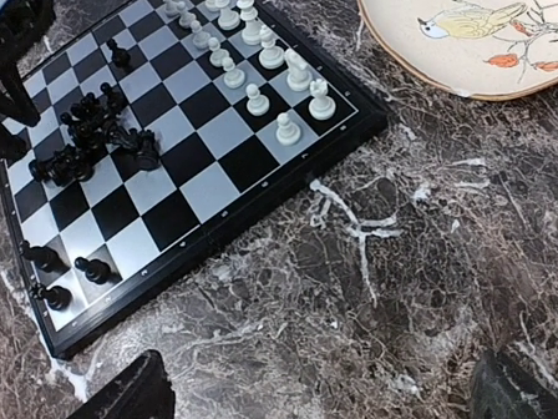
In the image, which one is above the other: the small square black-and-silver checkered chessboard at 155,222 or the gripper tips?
the small square black-and-silver checkered chessboard at 155,222
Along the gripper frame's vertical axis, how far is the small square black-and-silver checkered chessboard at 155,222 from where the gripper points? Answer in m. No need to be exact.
down: 0.06
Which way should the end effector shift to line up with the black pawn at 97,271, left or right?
left
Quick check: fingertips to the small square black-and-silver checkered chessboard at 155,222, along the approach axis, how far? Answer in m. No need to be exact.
0.16
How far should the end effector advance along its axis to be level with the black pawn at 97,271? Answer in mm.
128
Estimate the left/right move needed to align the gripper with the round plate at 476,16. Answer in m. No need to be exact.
right: 0.13
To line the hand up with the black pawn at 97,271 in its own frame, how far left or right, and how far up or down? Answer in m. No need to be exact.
left: 0.14, down: 0.08
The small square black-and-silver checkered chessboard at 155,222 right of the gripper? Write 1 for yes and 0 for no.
0
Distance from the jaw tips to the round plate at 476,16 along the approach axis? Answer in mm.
284
